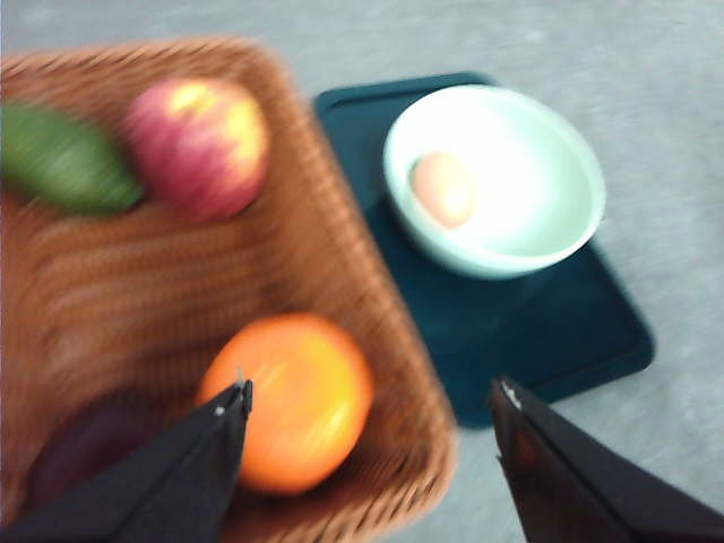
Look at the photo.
(1) If you measured straight from pixel x=123, y=252 to pixel x=7, y=301 with a ruler, what would you get?
1) 0.064 meters
2) 0.105 meters
Solution: 1
(2) If you measured straight from pixel x=43, y=75 to pixel x=350, y=384 with a ruler, what would you get?
1) 0.240 meters
2) 0.360 meters
Solution: 1
(3) If you measured straight from pixel x=483, y=224 to pixel x=139, y=85 with a ruler, what would you get?
1) 0.035 meters
2) 0.240 meters
3) 0.127 meters
4) 0.067 meters
Solution: 2
